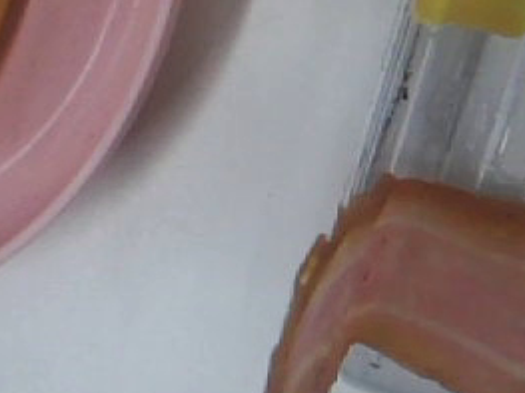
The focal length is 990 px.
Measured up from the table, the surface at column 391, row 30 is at 0.0 centimeters.
